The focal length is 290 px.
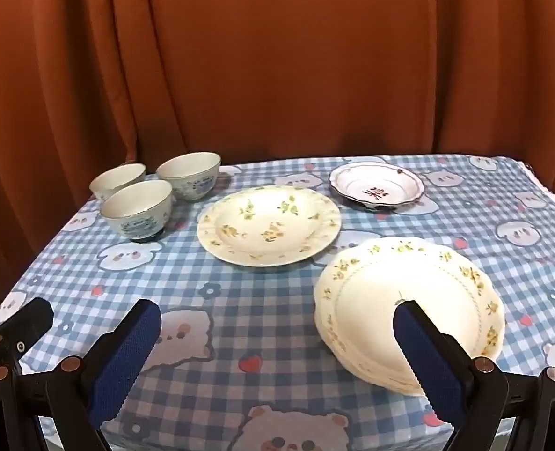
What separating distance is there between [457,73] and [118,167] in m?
0.818

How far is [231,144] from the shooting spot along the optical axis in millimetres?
645

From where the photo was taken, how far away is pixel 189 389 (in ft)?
0.767

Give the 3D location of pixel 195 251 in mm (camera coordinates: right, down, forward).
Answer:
(-120, 38, 412)

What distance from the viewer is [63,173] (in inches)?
23.18

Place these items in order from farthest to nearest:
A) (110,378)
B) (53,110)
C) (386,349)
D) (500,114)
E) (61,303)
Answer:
1. (500,114)
2. (53,110)
3. (61,303)
4. (386,349)
5. (110,378)

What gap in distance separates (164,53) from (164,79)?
0.061 meters

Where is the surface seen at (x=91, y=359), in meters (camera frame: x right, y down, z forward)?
(-0.056, 0.040, 0.067)

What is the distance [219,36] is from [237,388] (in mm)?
600

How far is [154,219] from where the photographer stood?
1.304 feet

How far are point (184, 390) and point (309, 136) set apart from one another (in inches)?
22.31

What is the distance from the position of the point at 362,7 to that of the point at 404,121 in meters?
0.279

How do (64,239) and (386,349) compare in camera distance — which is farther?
(64,239)

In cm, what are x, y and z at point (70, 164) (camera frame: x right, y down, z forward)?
(-52.7, -15.3, 58.7)

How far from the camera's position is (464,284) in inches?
11.27

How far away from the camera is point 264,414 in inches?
8.37

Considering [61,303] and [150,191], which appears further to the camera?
[150,191]

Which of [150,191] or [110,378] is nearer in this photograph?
[110,378]

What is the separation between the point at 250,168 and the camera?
649 mm

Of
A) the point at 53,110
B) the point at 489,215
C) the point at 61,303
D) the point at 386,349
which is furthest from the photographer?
the point at 53,110

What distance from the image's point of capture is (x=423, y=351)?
81mm

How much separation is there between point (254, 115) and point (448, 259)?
0.486 metres

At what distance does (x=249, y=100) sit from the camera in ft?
1.909
